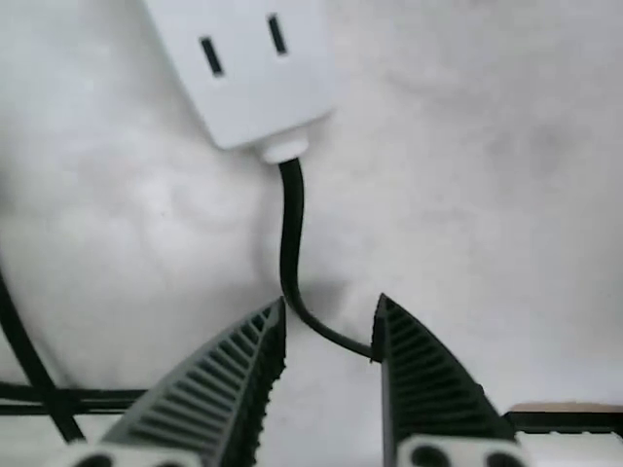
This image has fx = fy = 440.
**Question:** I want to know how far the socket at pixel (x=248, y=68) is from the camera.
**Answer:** Looks like 85 mm.

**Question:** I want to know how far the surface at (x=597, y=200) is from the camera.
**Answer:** Looks like 127 mm.

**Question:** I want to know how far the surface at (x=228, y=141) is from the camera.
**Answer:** Looks like 93 mm.

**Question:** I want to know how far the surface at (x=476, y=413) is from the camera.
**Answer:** Looks like 86 mm.

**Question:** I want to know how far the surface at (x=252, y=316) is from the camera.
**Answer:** Looks like 115 mm.

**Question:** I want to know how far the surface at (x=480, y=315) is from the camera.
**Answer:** Looks like 147 mm.

